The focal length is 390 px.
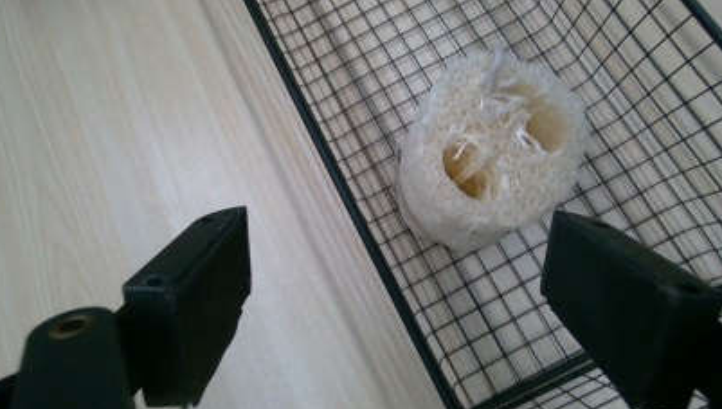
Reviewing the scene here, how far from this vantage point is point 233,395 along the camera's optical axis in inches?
8.15

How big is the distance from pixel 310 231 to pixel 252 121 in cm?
7.6

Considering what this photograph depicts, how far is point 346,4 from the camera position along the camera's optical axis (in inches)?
9.53

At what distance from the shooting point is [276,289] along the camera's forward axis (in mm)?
215

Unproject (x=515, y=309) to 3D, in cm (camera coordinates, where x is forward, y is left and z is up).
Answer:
(20.0, -7.9, -5.3)

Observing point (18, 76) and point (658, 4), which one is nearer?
point (658, 4)

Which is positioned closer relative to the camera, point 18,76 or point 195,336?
point 195,336

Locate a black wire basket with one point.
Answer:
(355,218)

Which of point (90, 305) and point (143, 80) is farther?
point (143, 80)

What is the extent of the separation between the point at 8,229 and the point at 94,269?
0.216ft

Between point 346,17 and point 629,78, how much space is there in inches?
6.54

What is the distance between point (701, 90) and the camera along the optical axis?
0.688 feet

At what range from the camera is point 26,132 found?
0.820 feet

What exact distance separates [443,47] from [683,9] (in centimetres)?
13.3

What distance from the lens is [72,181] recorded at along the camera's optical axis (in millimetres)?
240

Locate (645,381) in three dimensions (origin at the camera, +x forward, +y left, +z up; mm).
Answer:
(64, -47, -29)

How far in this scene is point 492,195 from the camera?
135 mm

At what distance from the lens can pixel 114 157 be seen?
9.44 inches
